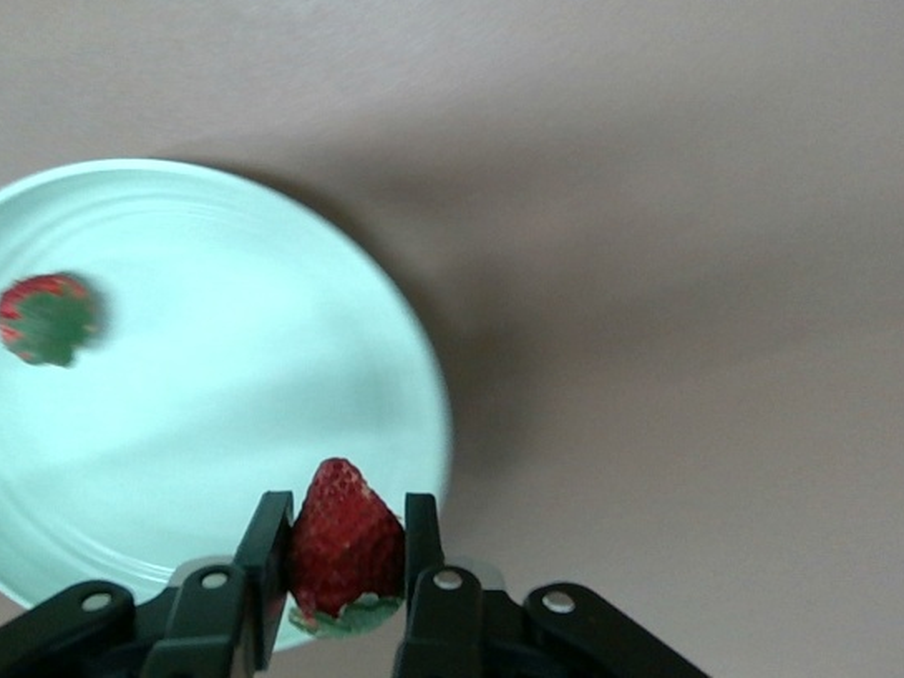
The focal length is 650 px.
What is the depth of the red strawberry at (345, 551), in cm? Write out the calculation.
Physical span ~ 3.8 cm
Edge pixels: (345, 460), (345, 634)
Apparent span = 634 - 460 = 174 px
Depth = focal length * physical span / apparent span = 650 * 3.8 / 174 = 14.2 cm
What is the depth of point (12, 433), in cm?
24.9
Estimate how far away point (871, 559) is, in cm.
25.9
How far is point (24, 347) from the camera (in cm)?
20.9
